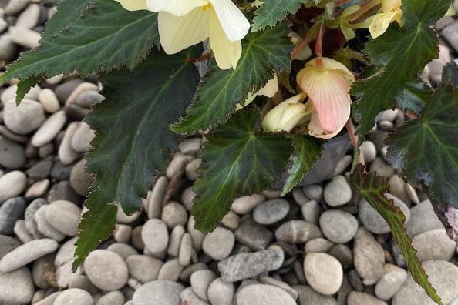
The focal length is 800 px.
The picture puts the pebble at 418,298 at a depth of 371mm.
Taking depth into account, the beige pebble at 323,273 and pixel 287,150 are 75mm apart.
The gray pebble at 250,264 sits 378mm from the camera.
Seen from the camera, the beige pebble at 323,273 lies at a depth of 375mm.
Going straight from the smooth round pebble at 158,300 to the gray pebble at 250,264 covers 45mm.
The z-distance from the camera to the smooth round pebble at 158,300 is 370mm.
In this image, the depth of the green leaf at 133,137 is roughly 346mm.
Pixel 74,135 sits 423mm from the camera.
